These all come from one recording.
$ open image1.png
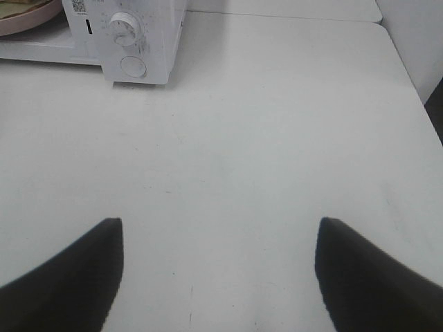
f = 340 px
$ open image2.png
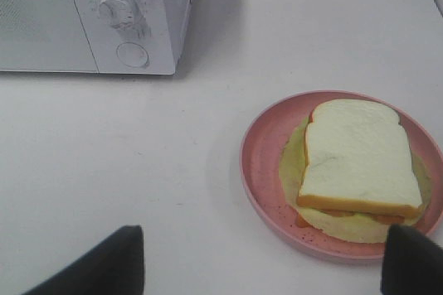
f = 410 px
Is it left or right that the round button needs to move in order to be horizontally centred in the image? Right
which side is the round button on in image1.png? Left
